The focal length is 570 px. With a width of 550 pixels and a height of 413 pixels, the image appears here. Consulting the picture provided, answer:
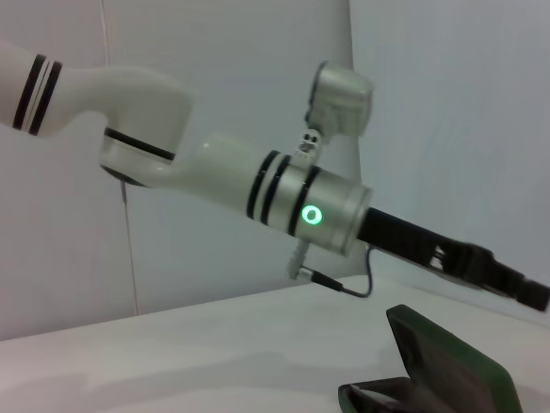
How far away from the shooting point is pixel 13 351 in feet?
2.20

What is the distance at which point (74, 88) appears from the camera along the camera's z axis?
0.40 metres

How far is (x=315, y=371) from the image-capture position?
0.55 metres

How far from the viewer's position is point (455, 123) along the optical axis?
0.69 meters

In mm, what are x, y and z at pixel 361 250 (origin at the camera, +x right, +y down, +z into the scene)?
(146, 75, 963)

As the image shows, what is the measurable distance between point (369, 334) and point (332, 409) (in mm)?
190

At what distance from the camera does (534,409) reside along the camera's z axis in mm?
449

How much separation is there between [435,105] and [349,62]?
234 mm

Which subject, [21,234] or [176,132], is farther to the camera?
[21,234]

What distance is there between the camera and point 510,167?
618 mm

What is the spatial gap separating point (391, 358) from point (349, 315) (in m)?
0.15

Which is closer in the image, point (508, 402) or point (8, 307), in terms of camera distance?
point (508, 402)

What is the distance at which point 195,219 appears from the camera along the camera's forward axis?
85.0 centimetres

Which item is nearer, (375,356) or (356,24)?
(375,356)

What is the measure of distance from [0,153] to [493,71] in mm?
595

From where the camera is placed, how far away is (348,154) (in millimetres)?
935

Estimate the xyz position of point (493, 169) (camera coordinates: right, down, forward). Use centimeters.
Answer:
(24.7, -4.2, 64.2)
